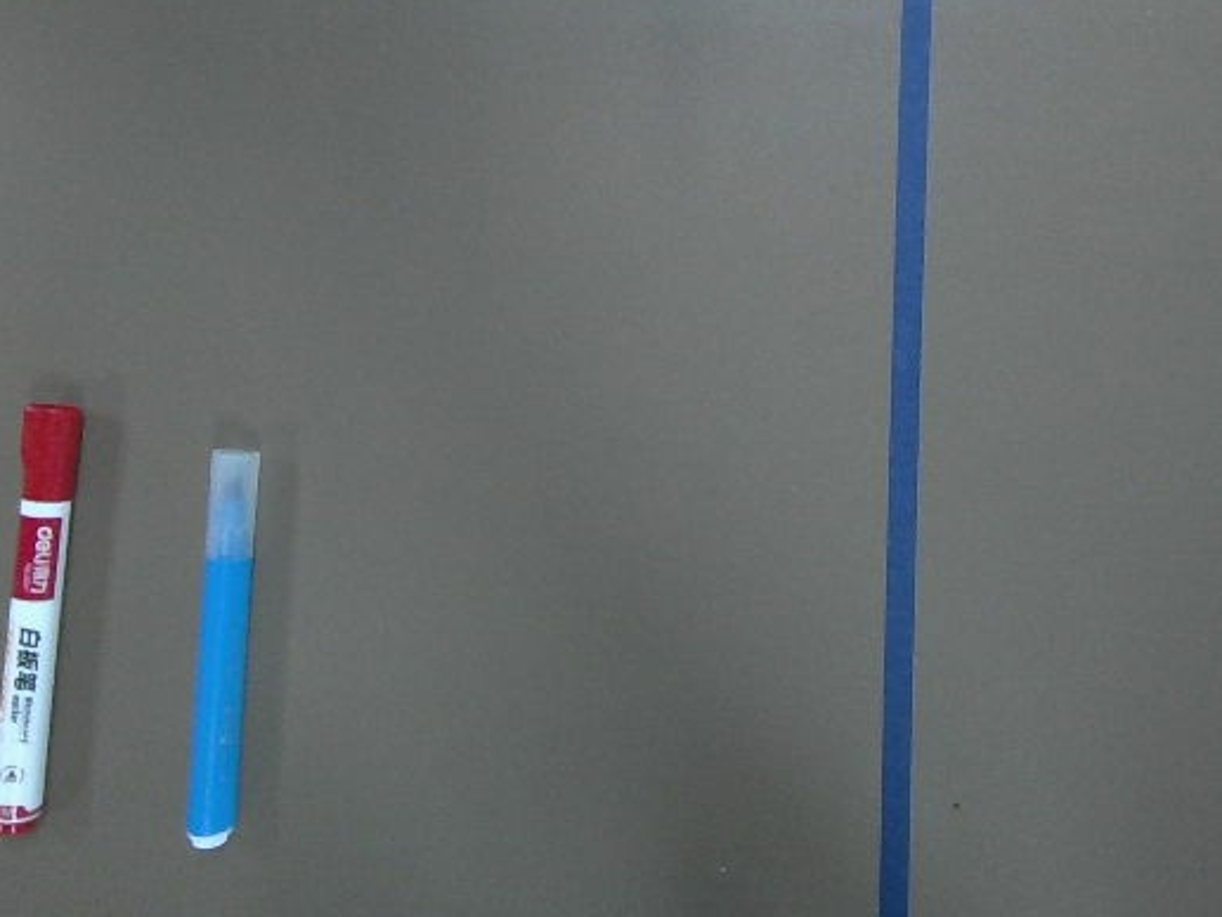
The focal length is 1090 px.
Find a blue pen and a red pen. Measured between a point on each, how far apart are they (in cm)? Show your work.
Blue pen: pixel (235, 469), depth: about 36.1 cm
Red pen: pixel (50, 426), depth: about 35.7 cm
Difference across the image: about 6.1 cm
Depth difference = 36.1 - 35.7 = 0.4 cm
Distance = sqrt(difference across the image^2 + depth difference^2) = sqrt(6.1^2 + 0.4^2) = 6.1 cm
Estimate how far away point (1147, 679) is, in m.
0.376
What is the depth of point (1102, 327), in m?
0.373
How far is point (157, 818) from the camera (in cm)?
37.4
